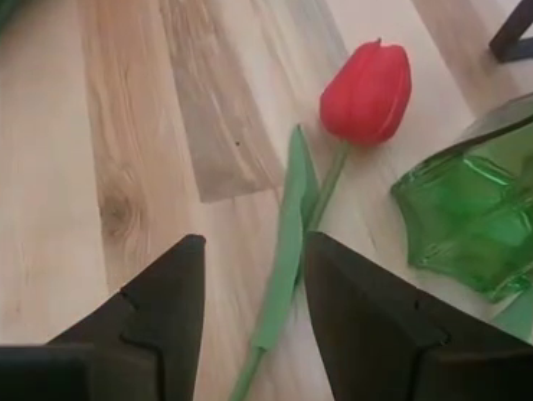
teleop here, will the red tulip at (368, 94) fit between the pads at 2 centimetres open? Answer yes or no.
no
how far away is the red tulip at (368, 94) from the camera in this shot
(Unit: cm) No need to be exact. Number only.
19
